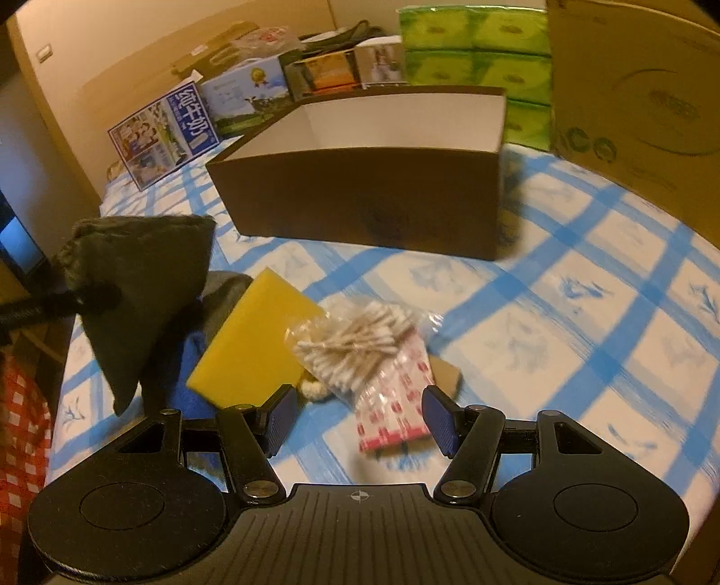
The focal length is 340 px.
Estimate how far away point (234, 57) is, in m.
1.00
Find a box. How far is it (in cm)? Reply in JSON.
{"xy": [348, 167], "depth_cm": 29.5}
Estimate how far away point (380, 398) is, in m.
0.22
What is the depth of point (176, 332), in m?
0.29
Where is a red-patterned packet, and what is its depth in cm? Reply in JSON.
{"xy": [388, 413], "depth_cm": 21.3}
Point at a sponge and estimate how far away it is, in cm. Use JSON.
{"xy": [246, 362], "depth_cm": 22.7}
